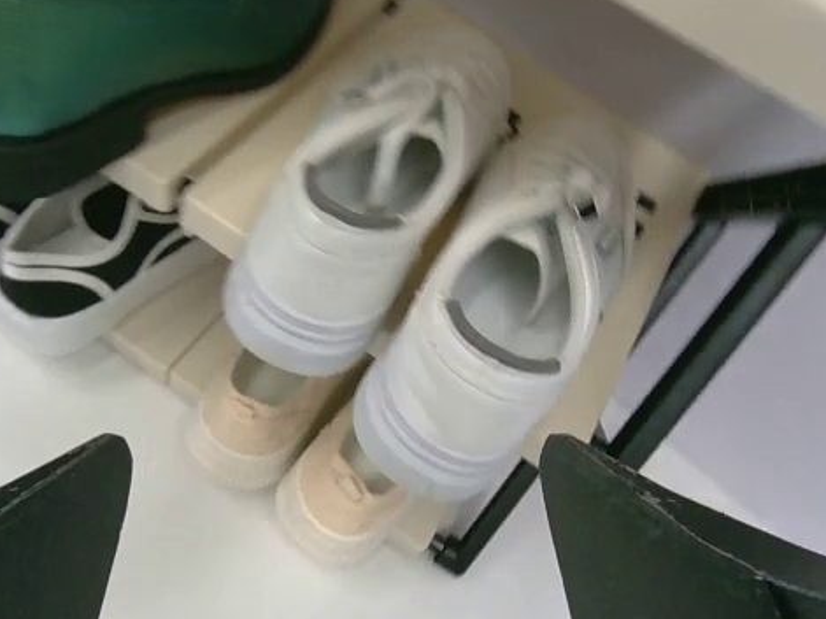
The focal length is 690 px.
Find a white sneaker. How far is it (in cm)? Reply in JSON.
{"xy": [553, 283], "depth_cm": 28.0}
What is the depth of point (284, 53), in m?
0.377
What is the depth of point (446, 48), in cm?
35.0
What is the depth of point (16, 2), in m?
0.245
